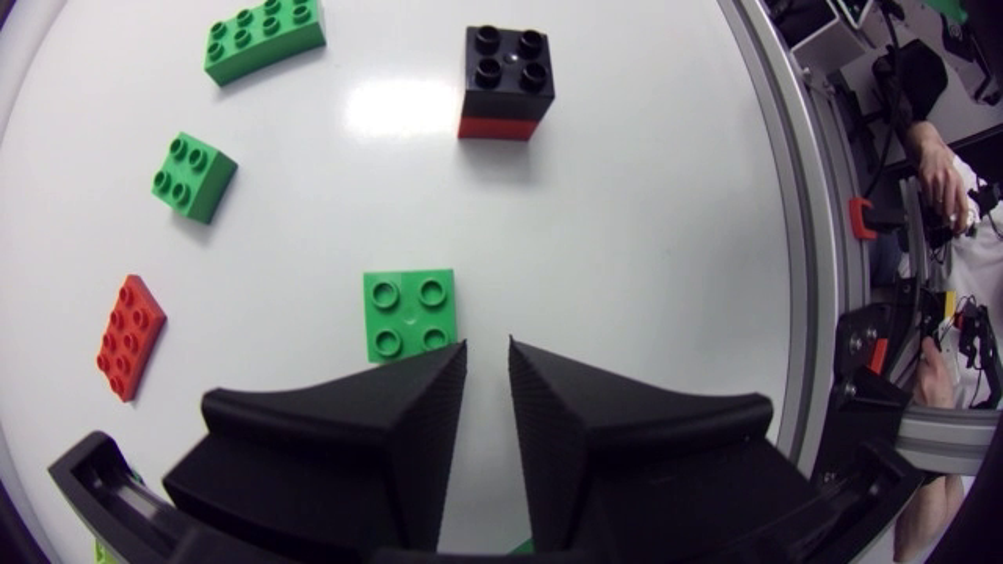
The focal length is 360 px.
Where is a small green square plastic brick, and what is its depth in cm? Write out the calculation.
Pixel: (409, 298)
Edge pixels: (365, 318), (453, 312)
Size in pixels = √((453 − 365)² + (318 − 312)²) = 88 px
Physical size ≈ 3.0 cm
Distance = focal length × physical size ÷ size in pixels = 360 × 3.0 ÷ 88 = 12.3 cm
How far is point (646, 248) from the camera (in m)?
0.153
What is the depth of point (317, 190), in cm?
13.5
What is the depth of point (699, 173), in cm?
16.3
